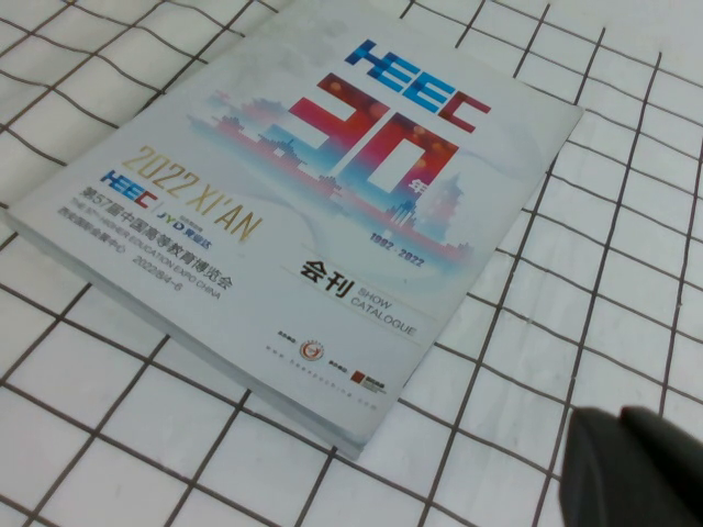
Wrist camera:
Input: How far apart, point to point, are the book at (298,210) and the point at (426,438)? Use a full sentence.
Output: The Euclidean distance from the book at (298,210) to the point at (426,438) measures 145 mm.
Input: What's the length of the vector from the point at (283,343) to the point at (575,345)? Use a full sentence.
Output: Measured in 3D, the distance from the point at (283,343) to the point at (575,345) is 164 mm.
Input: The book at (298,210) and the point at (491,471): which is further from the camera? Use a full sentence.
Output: Between the point at (491,471) and the book at (298,210), the one that lies farther from the camera is the book at (298,210).
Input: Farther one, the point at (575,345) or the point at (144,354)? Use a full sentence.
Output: In terms of distance to the camera, between the point at (575,345) and the point at (144,354) the larger belongs to the point at (575,345).
